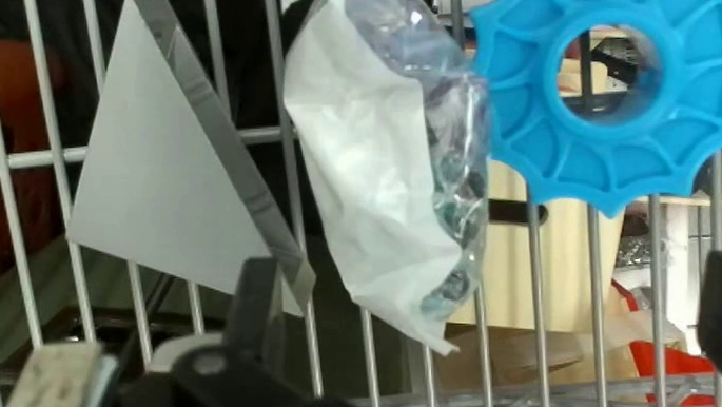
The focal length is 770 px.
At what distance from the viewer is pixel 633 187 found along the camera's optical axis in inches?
8.89

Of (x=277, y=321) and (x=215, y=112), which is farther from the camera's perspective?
(x=215, y=112)

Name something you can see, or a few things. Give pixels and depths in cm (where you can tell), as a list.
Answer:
- clear-and-white plastic bag [370, 160]
- blue scalloped plastic ring [693, 76]
- grey wedge [164, 160]: 22.8 cm

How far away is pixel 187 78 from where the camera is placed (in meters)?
0.234

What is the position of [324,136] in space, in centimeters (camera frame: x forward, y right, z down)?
(19.6, -0.9, -1.7)

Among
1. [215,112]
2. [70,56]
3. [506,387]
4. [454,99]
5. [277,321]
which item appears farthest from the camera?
[70,56]

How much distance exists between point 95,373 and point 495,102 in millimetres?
154

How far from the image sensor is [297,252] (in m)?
0.251

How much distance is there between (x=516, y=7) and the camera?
0.724ft

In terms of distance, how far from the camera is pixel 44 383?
0.345ft

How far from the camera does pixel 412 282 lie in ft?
0.638

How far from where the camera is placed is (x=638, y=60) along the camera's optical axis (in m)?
0.234

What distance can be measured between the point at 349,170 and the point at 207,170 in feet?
0.180

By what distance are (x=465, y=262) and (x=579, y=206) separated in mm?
315

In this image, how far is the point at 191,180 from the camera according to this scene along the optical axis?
9.00 inches

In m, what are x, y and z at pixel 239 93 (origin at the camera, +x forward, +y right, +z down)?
(0.600, -0.094, -0.086)

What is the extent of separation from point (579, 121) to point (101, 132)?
140 millimetres

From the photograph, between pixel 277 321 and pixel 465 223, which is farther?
pixel 465 223
